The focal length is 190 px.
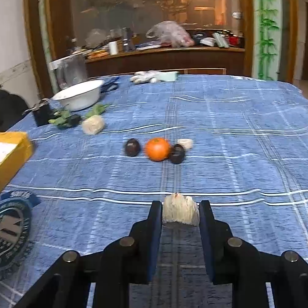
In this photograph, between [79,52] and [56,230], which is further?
[79,52]

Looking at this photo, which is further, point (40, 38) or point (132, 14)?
point (40, 38)

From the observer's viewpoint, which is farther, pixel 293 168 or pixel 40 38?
pixel 40 38

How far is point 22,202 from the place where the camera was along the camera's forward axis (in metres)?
0.228

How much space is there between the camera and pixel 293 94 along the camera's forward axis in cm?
40.2

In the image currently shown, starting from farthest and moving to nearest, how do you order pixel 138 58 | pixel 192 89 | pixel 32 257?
pixel 138 58
pixel 192 89
pixel 32 257

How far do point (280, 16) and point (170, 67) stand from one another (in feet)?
2.404

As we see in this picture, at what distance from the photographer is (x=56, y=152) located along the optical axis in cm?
32.2

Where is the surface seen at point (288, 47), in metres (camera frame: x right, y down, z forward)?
(0.691, -0.592, 0.699)

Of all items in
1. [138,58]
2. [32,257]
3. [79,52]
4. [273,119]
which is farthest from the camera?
[79,52]

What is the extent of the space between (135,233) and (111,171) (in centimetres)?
18.3

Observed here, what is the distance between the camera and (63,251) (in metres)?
0.163

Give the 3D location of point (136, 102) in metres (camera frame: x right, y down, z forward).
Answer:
(-0.046, -0.128, 0.457)

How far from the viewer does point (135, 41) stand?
100.7 cm

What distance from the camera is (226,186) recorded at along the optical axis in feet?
0.681

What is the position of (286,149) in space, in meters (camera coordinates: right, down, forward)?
(0.208, -0.009, 0.245)

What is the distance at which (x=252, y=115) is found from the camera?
1.134 ft

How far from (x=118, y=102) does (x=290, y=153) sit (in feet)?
1.344

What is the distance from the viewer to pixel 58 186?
247 mm

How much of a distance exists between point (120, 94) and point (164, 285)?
1.642 ft

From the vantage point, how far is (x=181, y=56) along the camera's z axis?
852mm

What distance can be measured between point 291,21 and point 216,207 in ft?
3.405

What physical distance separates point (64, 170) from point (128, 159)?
4.20 inches
